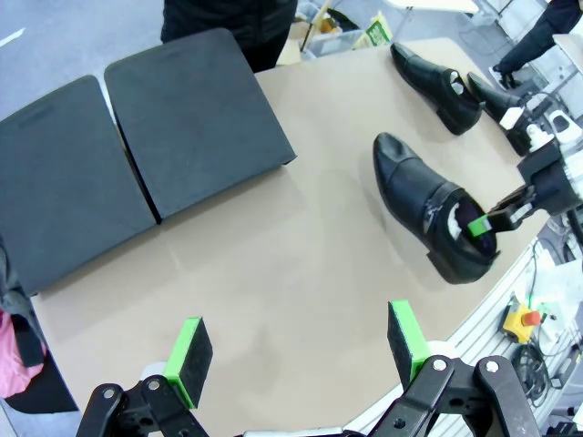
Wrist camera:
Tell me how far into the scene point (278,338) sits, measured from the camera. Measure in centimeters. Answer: around 45 cm
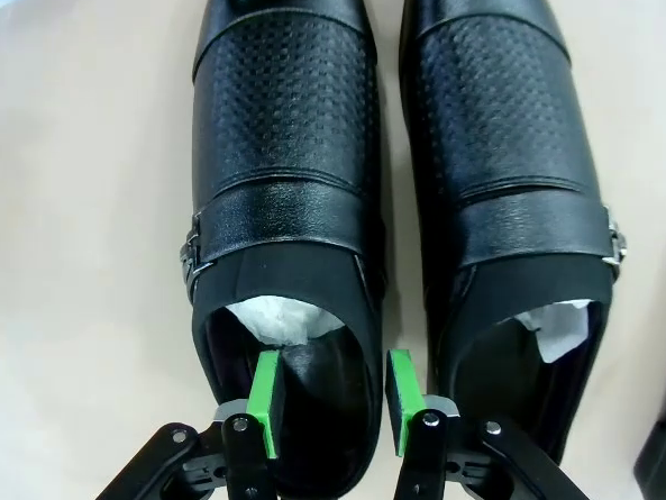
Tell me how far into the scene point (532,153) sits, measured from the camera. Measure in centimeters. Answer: around 13 cm
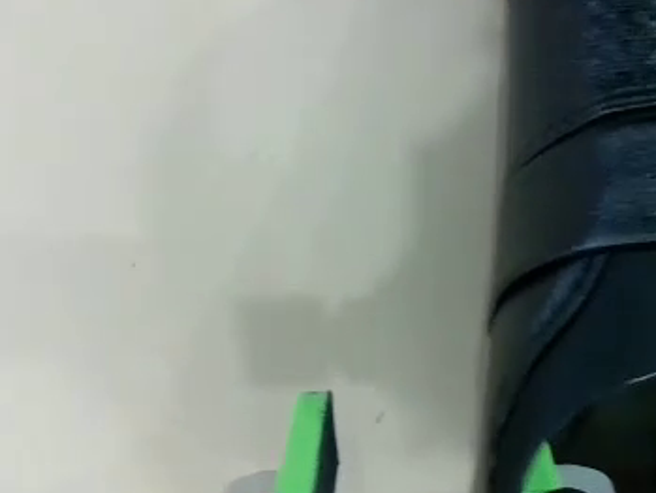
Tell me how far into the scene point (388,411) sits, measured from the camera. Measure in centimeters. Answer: around 20 cm
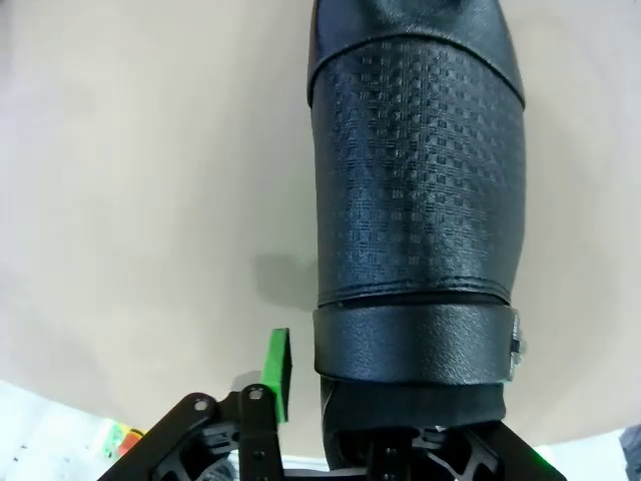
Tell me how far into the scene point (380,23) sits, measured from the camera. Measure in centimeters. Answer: around 9 cm
